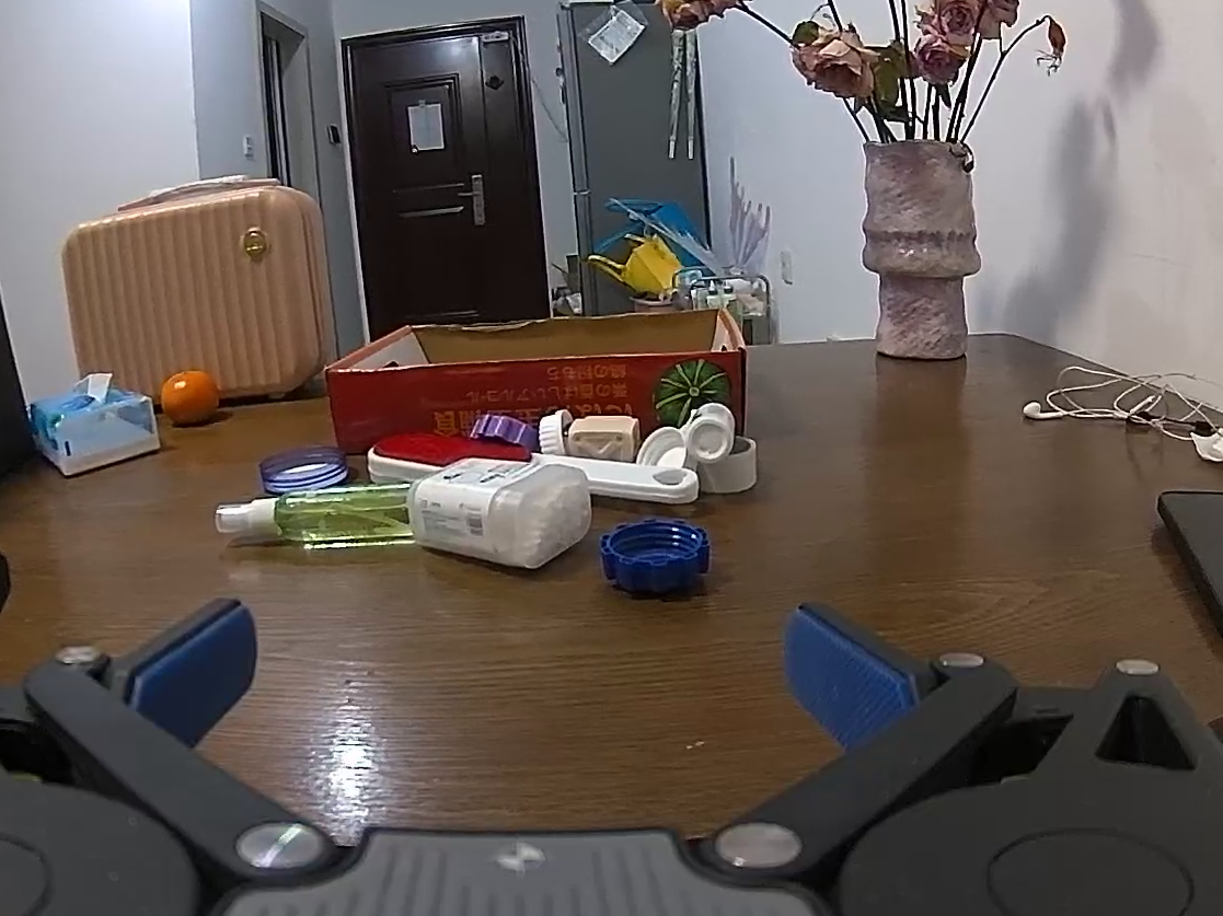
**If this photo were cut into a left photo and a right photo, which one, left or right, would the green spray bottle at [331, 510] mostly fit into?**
left

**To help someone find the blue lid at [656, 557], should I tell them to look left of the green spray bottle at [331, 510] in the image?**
no

